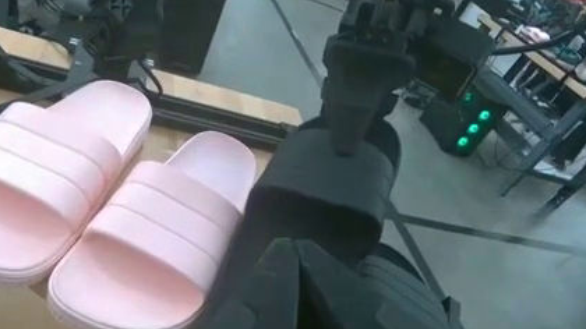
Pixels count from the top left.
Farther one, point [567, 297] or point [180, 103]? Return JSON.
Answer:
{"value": "point [567, 297]"}
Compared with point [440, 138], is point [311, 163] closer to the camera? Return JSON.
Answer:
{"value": true}
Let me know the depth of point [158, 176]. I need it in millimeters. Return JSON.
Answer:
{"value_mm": 307}
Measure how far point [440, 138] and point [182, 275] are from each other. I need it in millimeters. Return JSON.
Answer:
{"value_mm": 3879}
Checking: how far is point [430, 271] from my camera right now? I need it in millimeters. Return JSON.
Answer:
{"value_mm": 2356}
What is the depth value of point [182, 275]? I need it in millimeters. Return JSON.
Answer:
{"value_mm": 274}
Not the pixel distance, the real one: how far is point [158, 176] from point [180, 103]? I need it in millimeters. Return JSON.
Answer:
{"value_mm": 479}
